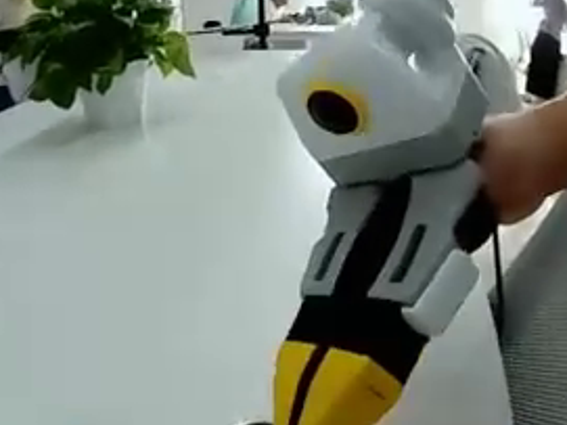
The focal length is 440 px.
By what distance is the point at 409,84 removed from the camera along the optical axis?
0.16 meters

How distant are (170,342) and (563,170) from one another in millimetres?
284

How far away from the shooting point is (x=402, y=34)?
16.1cm

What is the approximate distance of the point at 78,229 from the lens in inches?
18.15

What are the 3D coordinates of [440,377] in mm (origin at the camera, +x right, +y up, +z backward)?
(105, -110, -268)

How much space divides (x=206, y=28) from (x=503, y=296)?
2.09 metres

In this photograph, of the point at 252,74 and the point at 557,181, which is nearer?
the point at 557,181

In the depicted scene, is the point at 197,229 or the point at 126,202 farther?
the point at 126,202

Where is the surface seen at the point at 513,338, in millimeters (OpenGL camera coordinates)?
(175, -93, -294)

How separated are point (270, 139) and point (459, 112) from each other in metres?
0.57

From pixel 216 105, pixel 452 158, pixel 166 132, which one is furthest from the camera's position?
pixel 216 105

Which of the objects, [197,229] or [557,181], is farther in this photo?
[197,229]

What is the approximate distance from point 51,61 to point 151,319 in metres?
0.62

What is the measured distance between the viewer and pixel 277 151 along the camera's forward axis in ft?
2.18

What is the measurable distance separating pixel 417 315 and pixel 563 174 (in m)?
0.14

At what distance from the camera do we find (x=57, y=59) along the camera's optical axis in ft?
2.31

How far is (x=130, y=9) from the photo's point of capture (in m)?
0.74

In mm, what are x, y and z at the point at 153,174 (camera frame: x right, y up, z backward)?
(-179, 53, -592)

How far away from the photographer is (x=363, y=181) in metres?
0.21

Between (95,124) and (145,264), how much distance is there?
54.8 centimetres

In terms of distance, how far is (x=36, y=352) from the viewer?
287 mm

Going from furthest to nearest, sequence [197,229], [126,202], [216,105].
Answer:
1. [216,105]
2. [126,202]
3. [197,229]

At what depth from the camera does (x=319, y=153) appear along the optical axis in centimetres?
20.0
